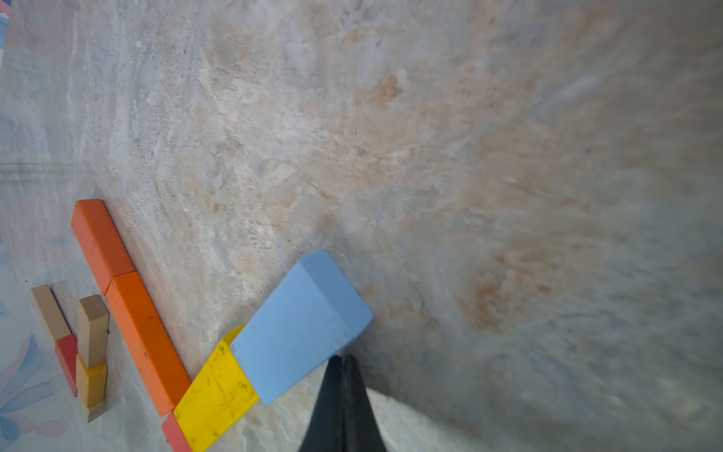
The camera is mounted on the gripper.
### Which of the spot at [115, 419] or the light blue block at [298, 325] is the shorter distance from the camera?
The light blue block at [298, 325].

### Need to know if the spot at [490, 126] is further from the camera than the spot at [267, 164].
No.

### depth of the spot at [474, 338]
0.07 metres.

### Need depth of the spot at [469, 297] from the camera.
0.07 metres.

### Find the depth of the spot at [114, 108].
0.16 metres.

### How far is the light blue block at [298, 325] located from the spot at [490, 126]?
0.08 metres.

### What distance separates the spot at [267, 164] from the spot at [474, 338]?
0.09 metres.

